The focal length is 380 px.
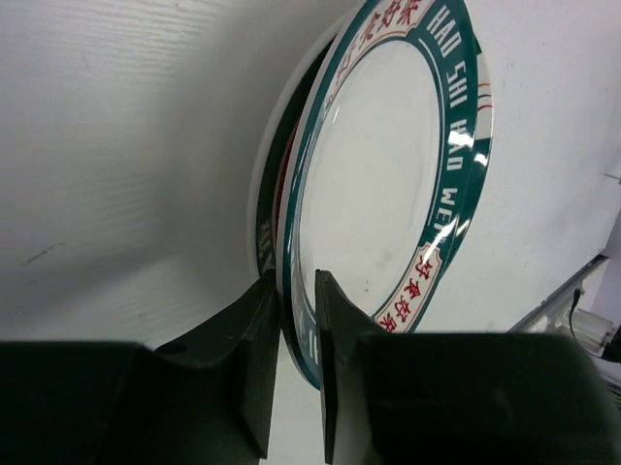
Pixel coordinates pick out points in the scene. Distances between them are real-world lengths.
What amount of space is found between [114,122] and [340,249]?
0.134 meters

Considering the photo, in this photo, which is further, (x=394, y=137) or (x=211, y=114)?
(x=394, y=137)

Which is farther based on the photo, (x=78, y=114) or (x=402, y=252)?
(x=402, y=252)

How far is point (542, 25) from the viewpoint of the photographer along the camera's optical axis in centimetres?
30.4

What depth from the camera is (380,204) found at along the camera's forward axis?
0.237 metres

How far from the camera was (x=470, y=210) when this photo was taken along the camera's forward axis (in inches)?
10.79

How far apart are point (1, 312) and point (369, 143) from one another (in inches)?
7.03

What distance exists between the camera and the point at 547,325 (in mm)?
676

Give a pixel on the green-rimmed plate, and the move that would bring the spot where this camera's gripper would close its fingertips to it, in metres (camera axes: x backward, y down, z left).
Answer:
(388, 194), offset (-0.089, -0.044, -0.053)

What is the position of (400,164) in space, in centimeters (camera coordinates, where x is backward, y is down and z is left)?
(-23.6, -4.6, -5.4)

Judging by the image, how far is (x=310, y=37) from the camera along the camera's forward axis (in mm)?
168

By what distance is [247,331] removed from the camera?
85mm

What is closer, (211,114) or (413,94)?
(211,114)

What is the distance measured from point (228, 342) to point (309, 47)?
0.141 meters

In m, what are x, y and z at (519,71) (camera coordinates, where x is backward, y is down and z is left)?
(-0.305, -0.136, -0.168)

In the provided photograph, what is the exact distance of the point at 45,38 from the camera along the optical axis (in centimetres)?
11.1

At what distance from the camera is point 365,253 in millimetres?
241

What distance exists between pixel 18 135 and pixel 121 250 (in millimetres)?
51
